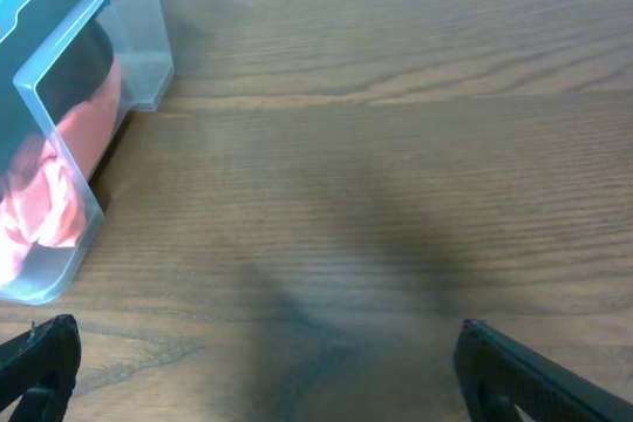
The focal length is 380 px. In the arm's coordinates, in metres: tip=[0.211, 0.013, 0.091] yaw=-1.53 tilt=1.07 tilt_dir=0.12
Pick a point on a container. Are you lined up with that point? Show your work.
Container: pixel (21, 87)
Going straight down, the gripper lands at: (297, 413)
Gap right in the picture ≈ -0.120 m
Gap up in the picture ≈ 0.126 m
Picture right, in the arm's axes = (cos(yaw), sin(yaw)) = (cos(-1.53), sin(-1.53)) = (0.041, -0.999)
Picture up, in the arm's axes = (-sin(yaw), cos(yaw)) = (0.999, 0.041)
Move = gap right × picture right + gap up × picture up = -0.120 × (0.041, -0.999) + 0.126 × (0.999, 0.041) = (0.121, 0.125) m
Goal = tip + move = (0.211, 0.013) + (0.121, 0.125) = (0.332, 0.138) m
Distance to move = √(0.121² + 0.125²) = 0.174 m
Lined up (within 0.02 m)? 0.174 ≥ 0.02, so no
